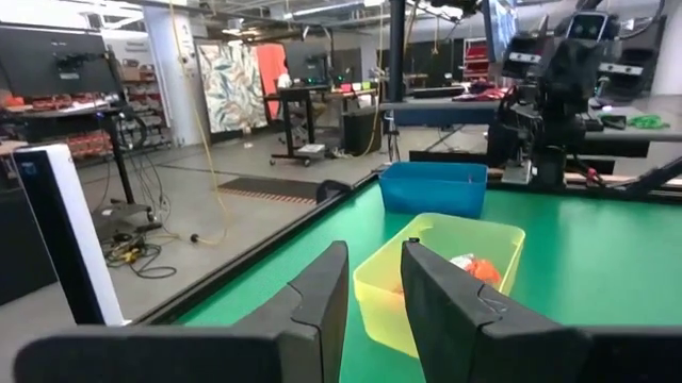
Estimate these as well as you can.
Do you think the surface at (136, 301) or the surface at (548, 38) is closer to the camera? The surface at (548, 38)
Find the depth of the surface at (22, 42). 2.18 m
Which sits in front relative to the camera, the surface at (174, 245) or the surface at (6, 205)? The surface at (6, 205)
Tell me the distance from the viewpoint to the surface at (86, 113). 2.47 m
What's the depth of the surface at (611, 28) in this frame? 0.48 m
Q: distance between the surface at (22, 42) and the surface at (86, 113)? 0.51 m
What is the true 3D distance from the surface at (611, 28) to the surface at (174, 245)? 2.70 m
